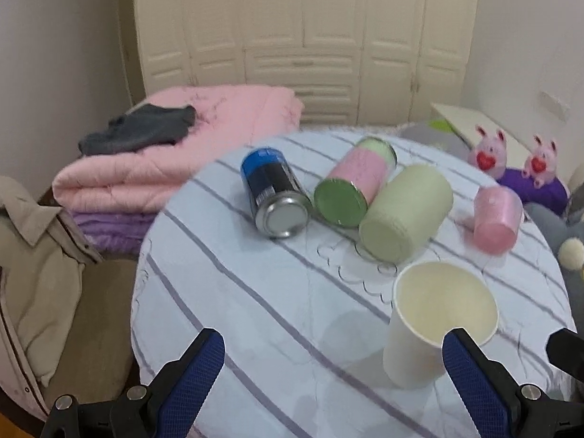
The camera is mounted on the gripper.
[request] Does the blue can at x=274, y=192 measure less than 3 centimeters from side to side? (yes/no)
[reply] no
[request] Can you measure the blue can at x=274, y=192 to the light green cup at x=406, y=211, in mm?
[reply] about 135 millimeters
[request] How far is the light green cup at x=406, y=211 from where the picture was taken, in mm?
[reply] about 279 millimeters
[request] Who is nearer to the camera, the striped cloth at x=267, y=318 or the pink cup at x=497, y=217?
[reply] the striped cloth
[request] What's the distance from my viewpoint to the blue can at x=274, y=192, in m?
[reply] about 0.294 meters
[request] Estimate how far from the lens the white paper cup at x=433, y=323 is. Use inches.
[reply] about 7.9 inches
